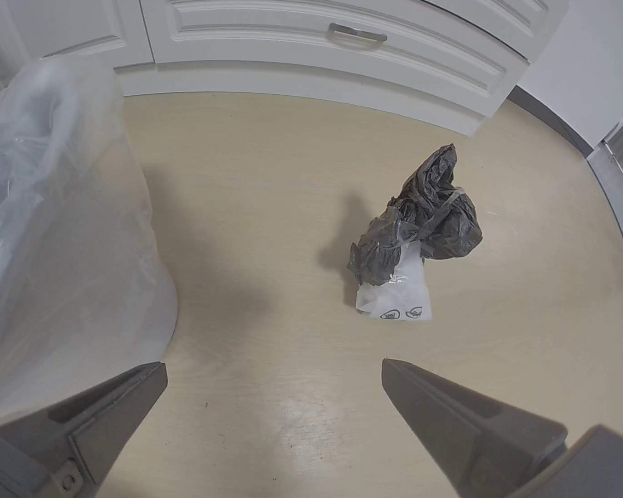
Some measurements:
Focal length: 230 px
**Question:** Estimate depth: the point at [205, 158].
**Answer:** That's 35.7 cm.

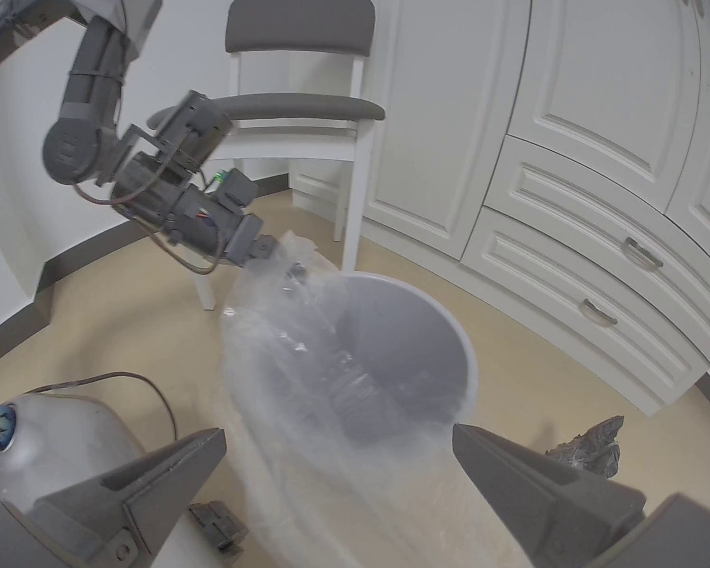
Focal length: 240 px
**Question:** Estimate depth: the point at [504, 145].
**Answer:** That's 49.4 cm.

